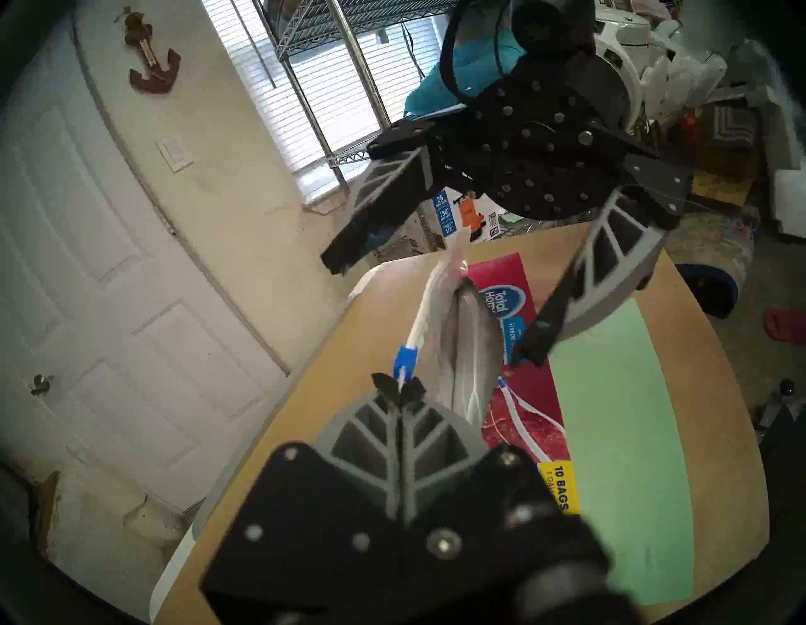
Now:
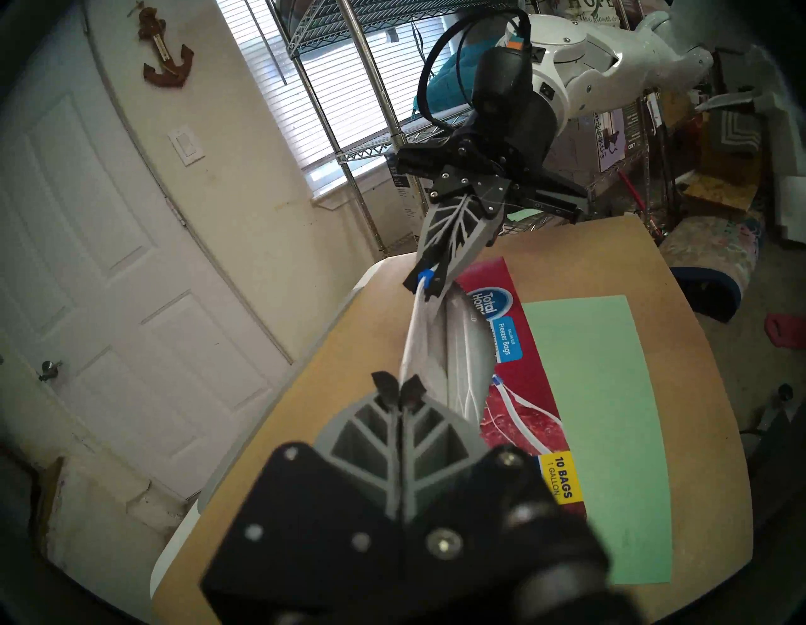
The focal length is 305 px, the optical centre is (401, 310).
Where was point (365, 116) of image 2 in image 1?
[356, 118]
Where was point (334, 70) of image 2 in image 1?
[324, 72]
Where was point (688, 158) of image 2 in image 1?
[683, 154]
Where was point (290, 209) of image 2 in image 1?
[282, 214]
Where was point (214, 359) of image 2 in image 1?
[208, 369]
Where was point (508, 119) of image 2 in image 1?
moved
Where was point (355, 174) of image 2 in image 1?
[348, 178]
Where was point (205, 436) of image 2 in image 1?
[201, 447]
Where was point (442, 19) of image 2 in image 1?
[432, 20]
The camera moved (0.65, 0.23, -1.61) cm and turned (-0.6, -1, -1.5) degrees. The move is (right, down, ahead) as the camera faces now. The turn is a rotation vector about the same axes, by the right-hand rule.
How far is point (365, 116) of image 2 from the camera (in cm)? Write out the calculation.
In image 1: (356, 118)
Lens distortion: too large to triangulate
Estimated depth ≈ 114.1 cm
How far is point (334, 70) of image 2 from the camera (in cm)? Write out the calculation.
In image 1: (324, 72)
Lens distortion: too large to triangulate
Estimated depth ≈ 102.1 cm
